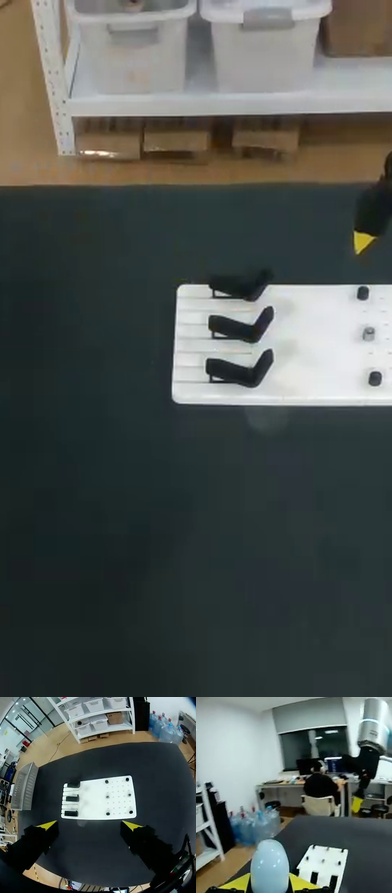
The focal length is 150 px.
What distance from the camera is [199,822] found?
137.8cm

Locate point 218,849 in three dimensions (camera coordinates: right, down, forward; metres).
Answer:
(-0.936, 0.672, 1.632)

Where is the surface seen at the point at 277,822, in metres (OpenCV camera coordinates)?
(-0.235, 0.391, 2.139)

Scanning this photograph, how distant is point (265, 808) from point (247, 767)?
2.817 ft

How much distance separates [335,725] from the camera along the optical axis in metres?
2.828

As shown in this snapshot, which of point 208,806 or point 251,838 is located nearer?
point 208,806

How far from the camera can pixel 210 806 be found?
166.0 cm

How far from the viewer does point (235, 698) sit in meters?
2.186

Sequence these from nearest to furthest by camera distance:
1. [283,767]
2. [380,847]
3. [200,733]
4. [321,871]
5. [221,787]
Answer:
1. [321,871]
2. [380,847]
3. [200,733]
4. [221,787]
5. [283,767]

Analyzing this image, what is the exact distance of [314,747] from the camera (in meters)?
3.168

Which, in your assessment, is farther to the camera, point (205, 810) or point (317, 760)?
point (317, 760)

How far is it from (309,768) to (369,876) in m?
2.541

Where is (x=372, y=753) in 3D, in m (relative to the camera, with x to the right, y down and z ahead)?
(0.222, -0.120, 0.375)

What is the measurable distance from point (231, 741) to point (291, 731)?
1.404 meters

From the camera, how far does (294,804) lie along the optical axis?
328.8 centimetres

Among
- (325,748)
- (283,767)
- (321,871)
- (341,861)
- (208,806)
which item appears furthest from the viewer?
(283,767)

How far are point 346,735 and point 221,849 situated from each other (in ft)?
9.866

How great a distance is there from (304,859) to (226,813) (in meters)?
1.646

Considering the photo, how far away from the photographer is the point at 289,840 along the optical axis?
670 mm

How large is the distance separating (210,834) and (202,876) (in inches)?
21.24

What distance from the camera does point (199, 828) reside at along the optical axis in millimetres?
1364

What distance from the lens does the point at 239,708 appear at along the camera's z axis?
256.1 centimetres

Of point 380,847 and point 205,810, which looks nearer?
point 380,847
